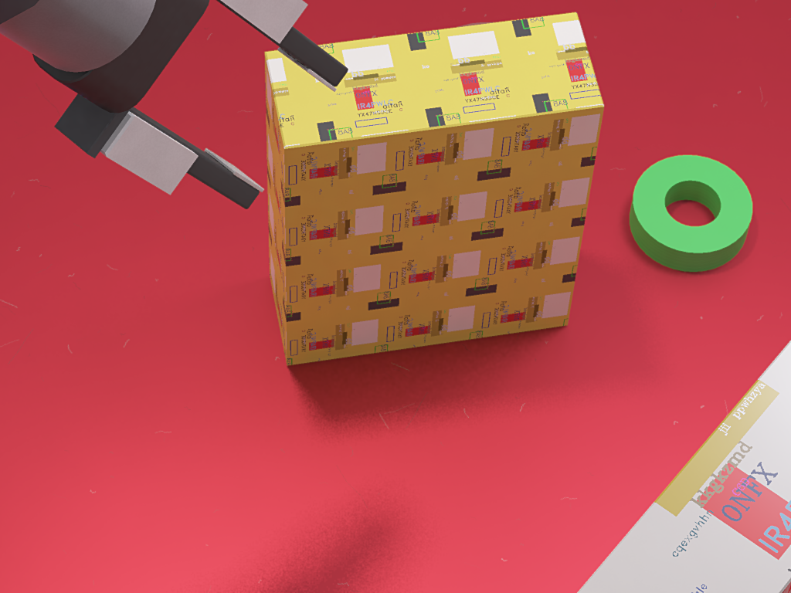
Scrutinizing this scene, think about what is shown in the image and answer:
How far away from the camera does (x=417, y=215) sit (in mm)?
1242

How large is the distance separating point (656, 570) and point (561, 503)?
0.354 m

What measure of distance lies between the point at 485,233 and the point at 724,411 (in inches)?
6.93

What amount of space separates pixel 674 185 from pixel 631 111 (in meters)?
0.071

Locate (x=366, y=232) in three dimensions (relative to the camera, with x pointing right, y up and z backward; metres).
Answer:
(-0.015, 0.032, -1.247)

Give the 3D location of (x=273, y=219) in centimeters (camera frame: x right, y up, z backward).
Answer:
(-6.4, 4.0, -129.1)

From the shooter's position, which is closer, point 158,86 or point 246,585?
point 246,585

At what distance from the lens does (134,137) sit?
100.5 cm

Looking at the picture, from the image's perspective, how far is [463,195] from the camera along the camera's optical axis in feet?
4.053

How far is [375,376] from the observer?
1339 millimetres

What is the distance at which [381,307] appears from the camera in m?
1.309

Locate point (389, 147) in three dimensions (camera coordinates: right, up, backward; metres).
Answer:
(-0.003, 0.072, -1.189)

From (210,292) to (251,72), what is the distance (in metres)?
0.156

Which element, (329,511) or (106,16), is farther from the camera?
(329,511)

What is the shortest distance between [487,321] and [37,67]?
319mm

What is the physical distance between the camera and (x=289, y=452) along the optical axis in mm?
1312

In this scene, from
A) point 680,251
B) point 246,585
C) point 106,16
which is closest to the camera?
point 106,16

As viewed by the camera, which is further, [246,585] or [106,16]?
[246,585]

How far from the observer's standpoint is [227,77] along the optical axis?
4.752 feet

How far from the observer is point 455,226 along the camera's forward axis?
1.257 m

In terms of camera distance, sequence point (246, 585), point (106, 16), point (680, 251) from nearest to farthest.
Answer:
point (106, 16), point (246, 585), point (680, 251)

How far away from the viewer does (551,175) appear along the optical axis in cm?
123.5

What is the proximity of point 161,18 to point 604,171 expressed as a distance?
497mm
